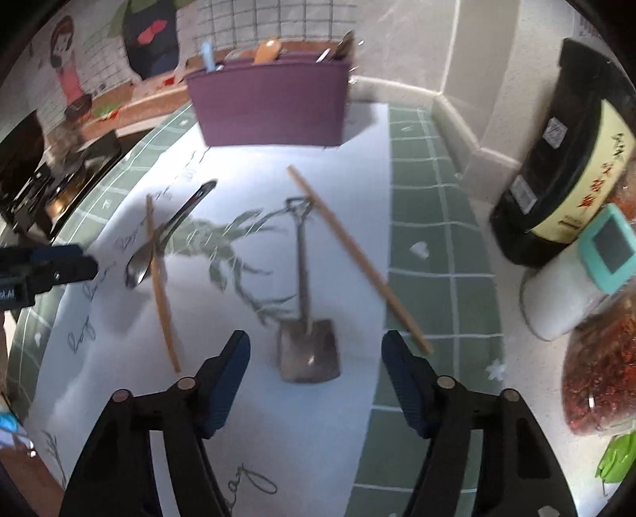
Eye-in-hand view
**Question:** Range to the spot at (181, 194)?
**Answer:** 217 millimeters

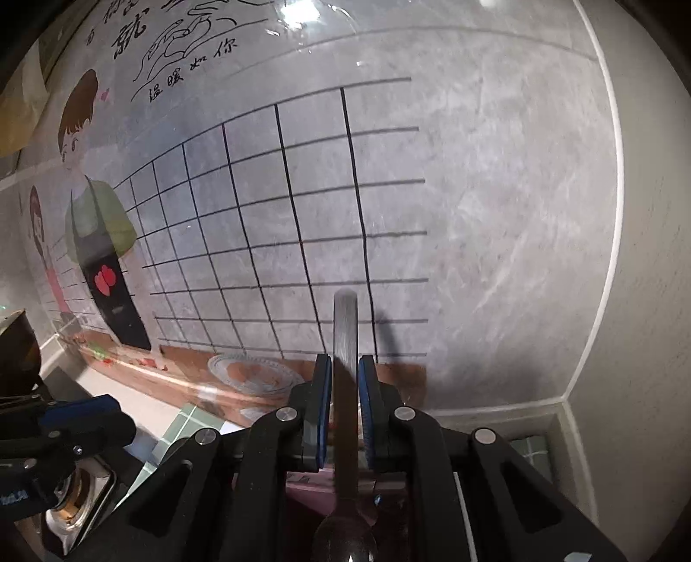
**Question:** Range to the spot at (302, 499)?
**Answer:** 131 millimeters

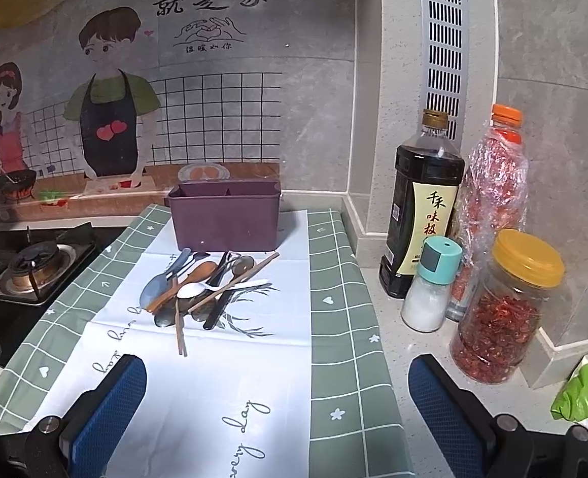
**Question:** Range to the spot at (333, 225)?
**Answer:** 594 millimeters

